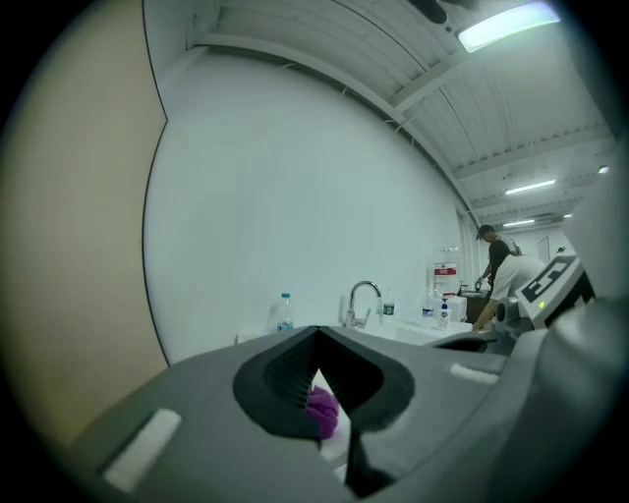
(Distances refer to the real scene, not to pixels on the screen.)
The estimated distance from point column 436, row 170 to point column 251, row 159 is 293 centimetres.
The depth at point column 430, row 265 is 126 centimetres.
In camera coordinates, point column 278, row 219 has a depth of 64 centimetres.
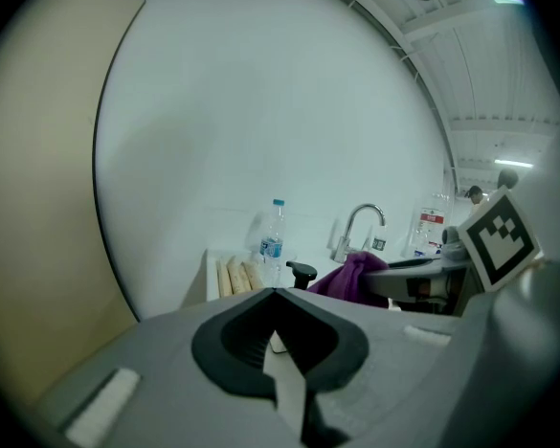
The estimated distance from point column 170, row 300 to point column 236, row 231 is 34 centimetres.
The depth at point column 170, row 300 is 38 centimetres.
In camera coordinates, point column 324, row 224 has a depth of 58 centimetres.
